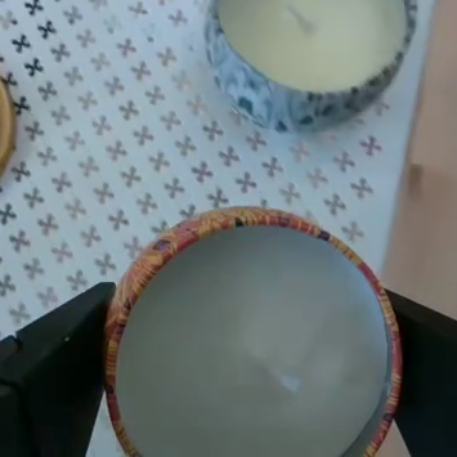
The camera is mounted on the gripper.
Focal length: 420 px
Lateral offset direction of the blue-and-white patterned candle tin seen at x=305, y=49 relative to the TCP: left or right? right
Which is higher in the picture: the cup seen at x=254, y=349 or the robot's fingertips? the robot's fingertips
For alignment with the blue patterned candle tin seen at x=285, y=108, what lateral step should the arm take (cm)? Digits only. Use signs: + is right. +1.5
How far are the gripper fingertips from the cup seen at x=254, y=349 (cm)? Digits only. 1.4
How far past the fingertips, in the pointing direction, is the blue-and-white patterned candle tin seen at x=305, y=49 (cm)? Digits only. 5.4
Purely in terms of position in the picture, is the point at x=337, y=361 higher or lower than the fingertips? lower
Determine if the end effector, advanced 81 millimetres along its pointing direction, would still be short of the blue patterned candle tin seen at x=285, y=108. no
